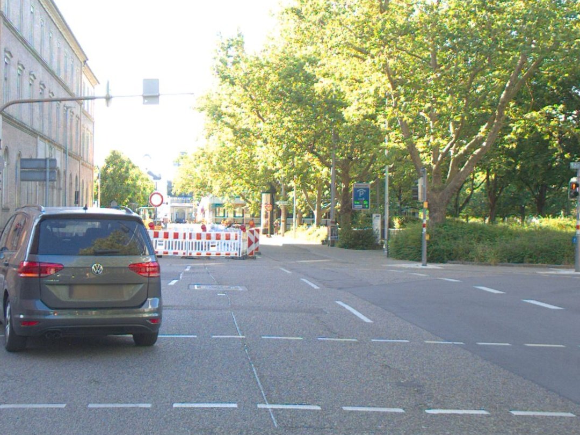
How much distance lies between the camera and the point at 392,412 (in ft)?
23.0

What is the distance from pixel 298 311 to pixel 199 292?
3.48 m

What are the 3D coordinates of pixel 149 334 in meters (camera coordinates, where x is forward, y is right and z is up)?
(9.29, -1.51, -1.21)

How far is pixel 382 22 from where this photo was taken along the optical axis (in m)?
31.5

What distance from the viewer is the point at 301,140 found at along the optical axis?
165ft

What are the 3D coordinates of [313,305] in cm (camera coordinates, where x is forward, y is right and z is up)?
(1523, 41, -147)

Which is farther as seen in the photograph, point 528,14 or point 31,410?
point 528,14

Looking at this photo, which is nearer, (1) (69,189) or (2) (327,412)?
(2) (327,412)

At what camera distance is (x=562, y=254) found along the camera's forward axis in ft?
104

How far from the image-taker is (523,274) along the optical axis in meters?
26.6

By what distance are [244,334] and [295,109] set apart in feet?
128

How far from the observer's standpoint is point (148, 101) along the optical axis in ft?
98.5

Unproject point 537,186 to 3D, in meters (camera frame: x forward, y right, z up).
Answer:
(52.01, 14.34, 1.75)

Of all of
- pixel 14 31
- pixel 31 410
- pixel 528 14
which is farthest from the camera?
pixel 14 31

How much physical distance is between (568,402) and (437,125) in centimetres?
2903

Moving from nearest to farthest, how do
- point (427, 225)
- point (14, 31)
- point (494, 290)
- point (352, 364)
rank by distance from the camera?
point (352, 364), point (494, 290), point (427, 225), point (14, 31)

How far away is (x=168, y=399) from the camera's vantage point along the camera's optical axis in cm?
726

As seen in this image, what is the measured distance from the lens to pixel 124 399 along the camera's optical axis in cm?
722

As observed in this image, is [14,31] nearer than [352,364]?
No

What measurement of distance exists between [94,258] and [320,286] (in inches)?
436

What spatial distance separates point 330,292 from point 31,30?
33034mm

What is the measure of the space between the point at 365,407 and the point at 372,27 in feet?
79.6

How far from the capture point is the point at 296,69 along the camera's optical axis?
1912 inches
